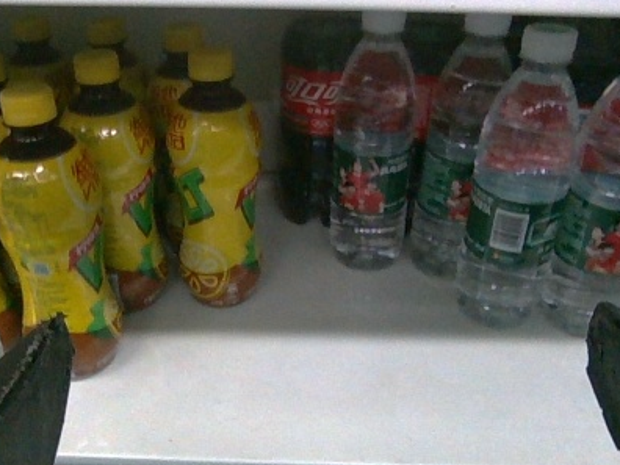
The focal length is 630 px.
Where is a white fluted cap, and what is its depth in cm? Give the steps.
Position in the image: (483, 24)
Edge pixels: (464, 25), (509, 25)
Apparent size = 509 - 464 = 45 px
Real size: about 3.2 cm
Depth = focal length * real size / apparent size = 630 * 3.2 / 45 = 44.8 cm
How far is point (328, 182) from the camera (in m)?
0.568
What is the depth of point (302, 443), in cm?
39.6
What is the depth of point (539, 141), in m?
0.411
